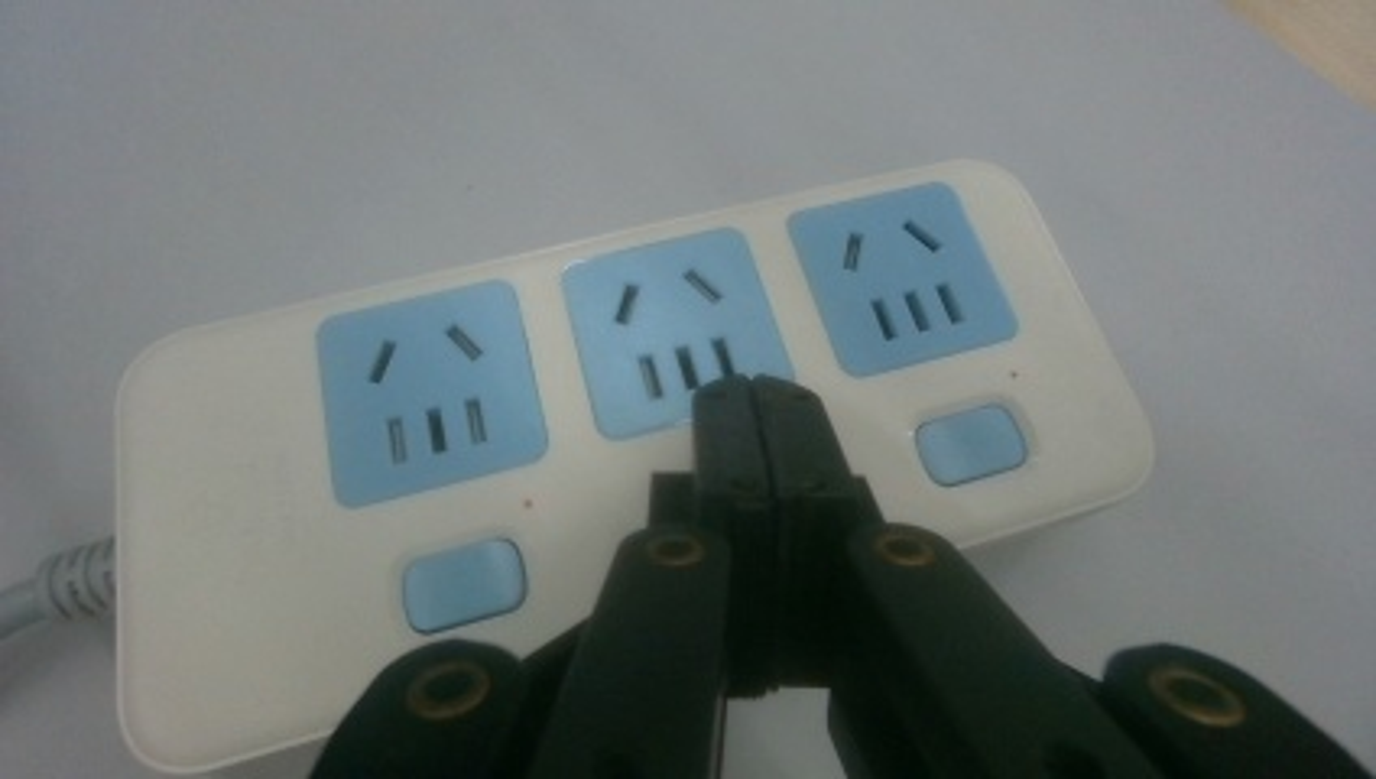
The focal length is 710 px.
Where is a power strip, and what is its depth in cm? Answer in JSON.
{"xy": [397, 443], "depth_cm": 11.3}
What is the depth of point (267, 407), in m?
0.114
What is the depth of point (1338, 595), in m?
0.140
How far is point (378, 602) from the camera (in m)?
0.104
